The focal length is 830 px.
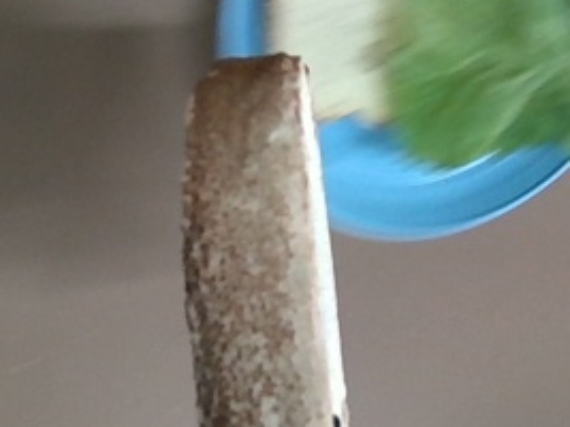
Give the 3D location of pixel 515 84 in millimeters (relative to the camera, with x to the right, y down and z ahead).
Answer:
(94, -53, 328)

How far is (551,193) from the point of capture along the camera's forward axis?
429mm

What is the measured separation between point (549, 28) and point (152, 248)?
0.630ft

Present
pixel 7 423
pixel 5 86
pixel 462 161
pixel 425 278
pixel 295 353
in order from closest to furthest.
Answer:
pixel 295 353
pixel 5 86
pixel 462 161
pixel 7 423
pixel 425 278

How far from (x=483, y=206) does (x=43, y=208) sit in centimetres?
19.7

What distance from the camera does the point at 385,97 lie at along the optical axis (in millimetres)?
346

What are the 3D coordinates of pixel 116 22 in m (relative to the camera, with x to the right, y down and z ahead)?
(-0.063, -0.072, 0.312)

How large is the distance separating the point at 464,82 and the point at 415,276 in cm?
13.1

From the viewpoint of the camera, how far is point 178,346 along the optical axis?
398mm

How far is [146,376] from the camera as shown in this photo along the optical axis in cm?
40.1

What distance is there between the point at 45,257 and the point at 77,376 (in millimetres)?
67

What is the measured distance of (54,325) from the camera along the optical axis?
36.9 centimetres

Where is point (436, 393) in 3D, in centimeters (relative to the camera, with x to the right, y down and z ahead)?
(8.7, 10.2, 47.6)

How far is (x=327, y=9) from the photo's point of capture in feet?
1.051

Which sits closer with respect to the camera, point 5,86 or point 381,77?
point 5,86

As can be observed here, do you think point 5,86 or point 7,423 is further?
point 7,423

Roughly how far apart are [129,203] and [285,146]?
0.243 metres

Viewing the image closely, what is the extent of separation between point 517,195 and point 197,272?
299mm

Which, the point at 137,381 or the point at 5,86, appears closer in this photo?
the point at 5,86

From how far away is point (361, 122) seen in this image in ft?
1.187

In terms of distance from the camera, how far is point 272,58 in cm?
12.7

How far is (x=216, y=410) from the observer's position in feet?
0.388

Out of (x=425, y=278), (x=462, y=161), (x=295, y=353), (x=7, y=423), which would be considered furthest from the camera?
(x=425, y=278)
